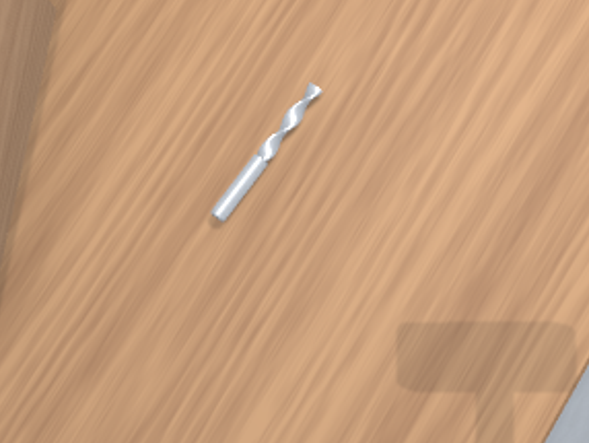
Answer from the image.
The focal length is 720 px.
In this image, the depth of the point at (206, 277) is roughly 33.0 cm.
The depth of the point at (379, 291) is 32.1 cm.
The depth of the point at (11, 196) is 34.3 cm.
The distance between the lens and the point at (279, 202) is 33.6 cm.
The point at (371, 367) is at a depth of 31.3 cm.
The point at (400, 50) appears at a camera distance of 34.9 cm.
